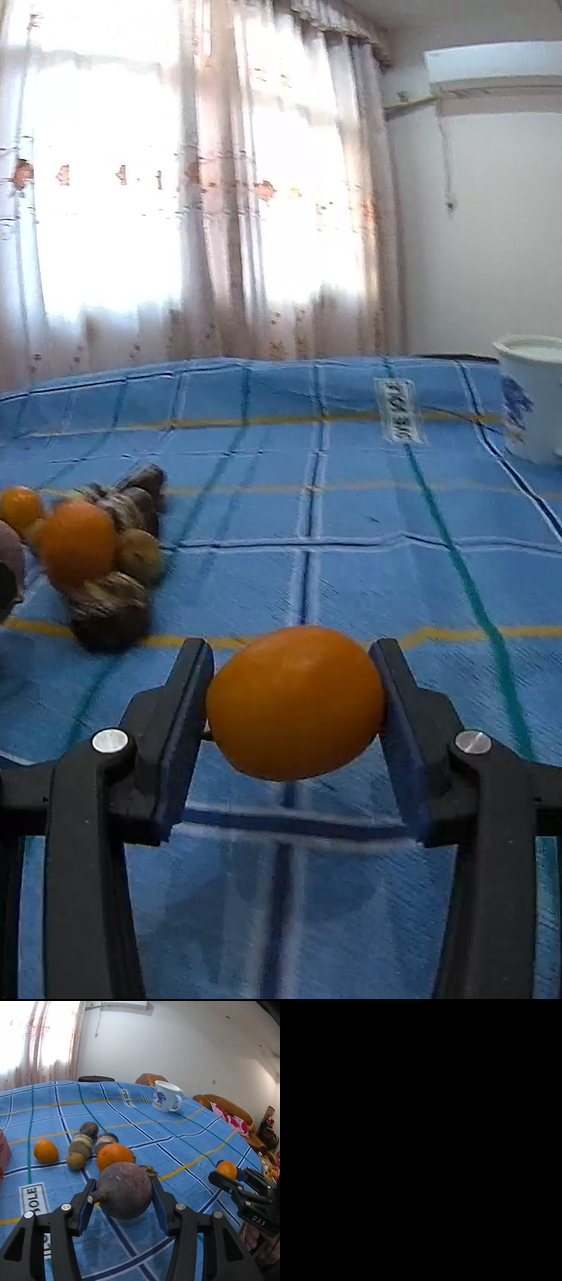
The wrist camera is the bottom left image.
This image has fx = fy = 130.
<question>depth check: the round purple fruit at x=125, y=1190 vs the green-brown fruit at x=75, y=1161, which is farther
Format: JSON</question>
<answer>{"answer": "green-brown fruit"}</answer>
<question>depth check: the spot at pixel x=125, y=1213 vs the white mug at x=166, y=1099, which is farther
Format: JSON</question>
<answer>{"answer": "white mug at x=166, y=1099"}</answer>
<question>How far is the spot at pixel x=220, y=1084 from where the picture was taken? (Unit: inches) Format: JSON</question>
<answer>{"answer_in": 95.1}</answer>
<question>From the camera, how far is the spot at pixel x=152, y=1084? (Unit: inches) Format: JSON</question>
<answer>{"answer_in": 52.3}</answer>
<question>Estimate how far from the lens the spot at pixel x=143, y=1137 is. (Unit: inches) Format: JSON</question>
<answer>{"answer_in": 10.7}</answer>
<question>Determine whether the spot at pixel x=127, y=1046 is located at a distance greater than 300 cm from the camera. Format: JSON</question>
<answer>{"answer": false}</answer>
